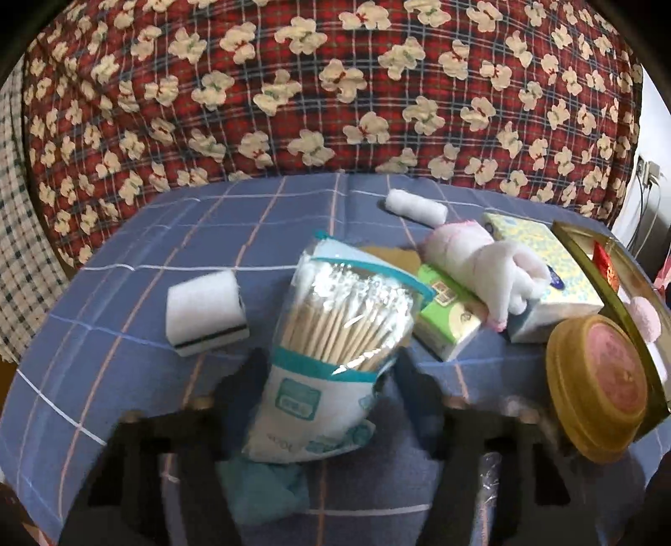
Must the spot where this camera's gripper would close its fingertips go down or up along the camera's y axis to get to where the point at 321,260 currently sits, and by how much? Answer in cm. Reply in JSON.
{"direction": "up", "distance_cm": 4.7}

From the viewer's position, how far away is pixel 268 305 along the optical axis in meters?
0.20

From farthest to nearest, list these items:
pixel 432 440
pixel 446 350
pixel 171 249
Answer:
pixel 171 249 > pixel 446 350 > pixel 432 440

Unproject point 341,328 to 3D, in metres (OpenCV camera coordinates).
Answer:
(0.005, 0.017, 0.102)

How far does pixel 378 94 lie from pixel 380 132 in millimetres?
69

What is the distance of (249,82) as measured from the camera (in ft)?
0.96

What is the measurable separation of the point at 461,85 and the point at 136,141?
628mm

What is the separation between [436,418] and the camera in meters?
0.07

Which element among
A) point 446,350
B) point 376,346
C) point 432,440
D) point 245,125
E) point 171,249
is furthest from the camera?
point 245,125

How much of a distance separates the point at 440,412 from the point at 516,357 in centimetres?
13.7

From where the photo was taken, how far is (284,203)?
340mm

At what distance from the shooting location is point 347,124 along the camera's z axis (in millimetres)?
354

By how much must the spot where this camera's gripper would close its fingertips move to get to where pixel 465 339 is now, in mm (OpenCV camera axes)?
(88, -2, 15)

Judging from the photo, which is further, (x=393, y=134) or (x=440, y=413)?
(x=393, y=134)

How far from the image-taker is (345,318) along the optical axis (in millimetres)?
103

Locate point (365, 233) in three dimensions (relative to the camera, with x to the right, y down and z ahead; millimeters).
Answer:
(40, -59, 276)

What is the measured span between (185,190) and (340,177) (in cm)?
29.9

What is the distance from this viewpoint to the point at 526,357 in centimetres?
15.2

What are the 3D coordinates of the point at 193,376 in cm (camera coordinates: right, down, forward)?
(-9.1, 6.0, 14.9)

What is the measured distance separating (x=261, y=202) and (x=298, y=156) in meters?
0.12

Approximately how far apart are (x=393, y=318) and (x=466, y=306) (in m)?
0.08

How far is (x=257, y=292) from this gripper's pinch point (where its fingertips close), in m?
0.10

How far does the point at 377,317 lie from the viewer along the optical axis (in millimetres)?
105

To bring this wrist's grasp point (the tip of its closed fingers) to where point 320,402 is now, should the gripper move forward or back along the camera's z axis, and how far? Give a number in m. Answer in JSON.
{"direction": "back", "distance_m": 0.036}

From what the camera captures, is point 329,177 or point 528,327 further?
point 329,177

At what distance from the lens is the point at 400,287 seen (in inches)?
4.34

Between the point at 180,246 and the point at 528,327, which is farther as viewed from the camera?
the point at 180,246
